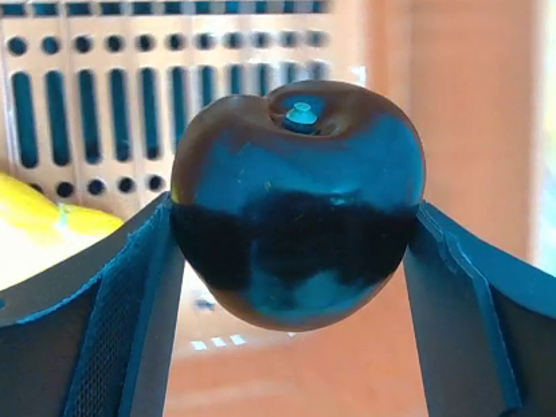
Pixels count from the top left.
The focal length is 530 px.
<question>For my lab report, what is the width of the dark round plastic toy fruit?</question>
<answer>5.8 cm</answer>
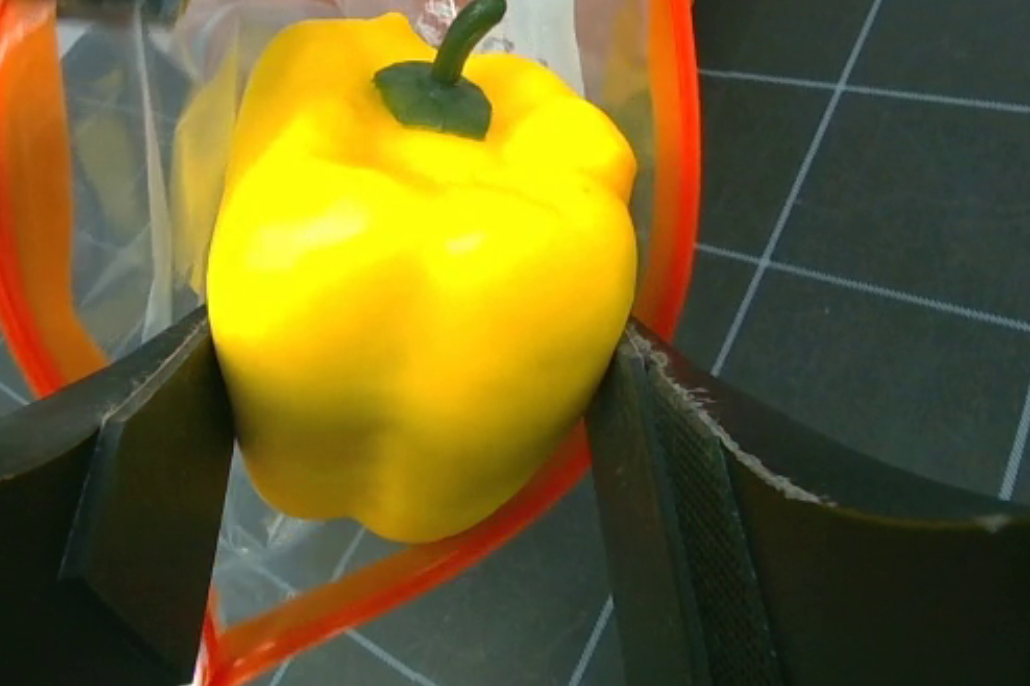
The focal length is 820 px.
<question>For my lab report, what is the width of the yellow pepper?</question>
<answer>6.0 cm</answer>
